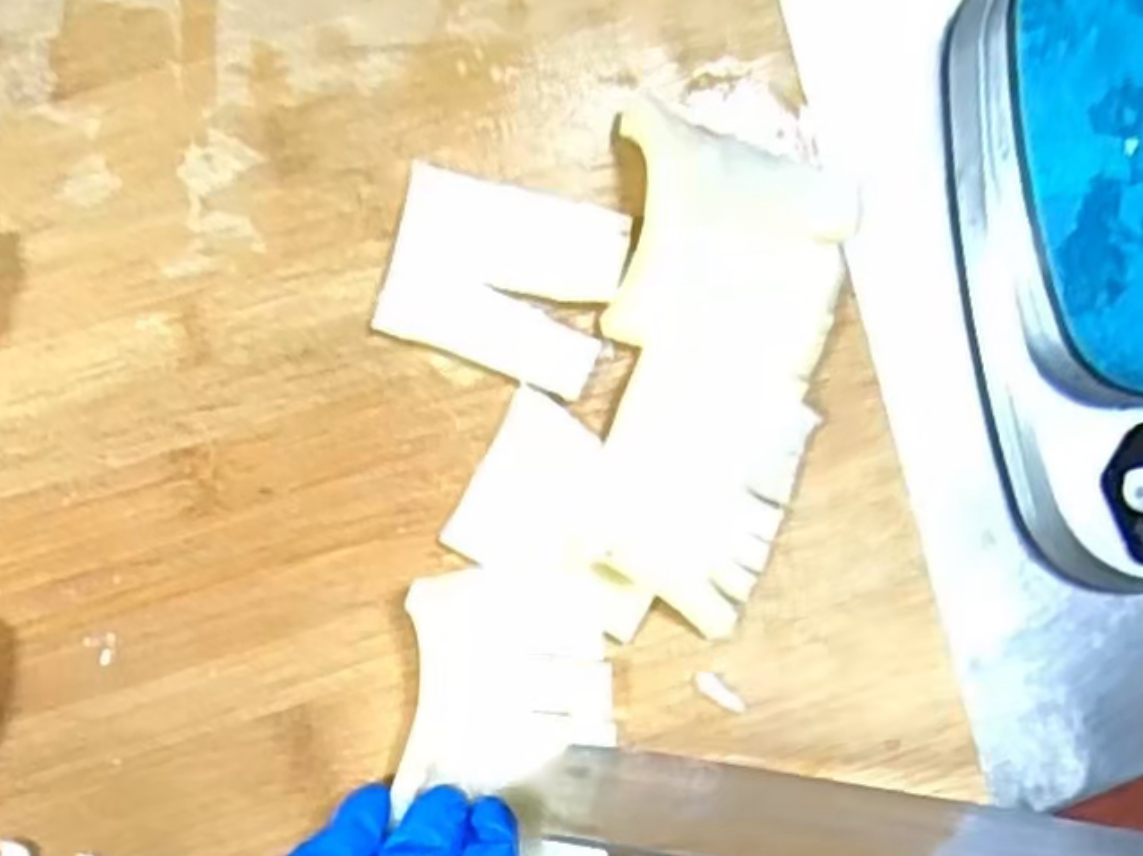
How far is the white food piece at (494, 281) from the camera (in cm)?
32.7
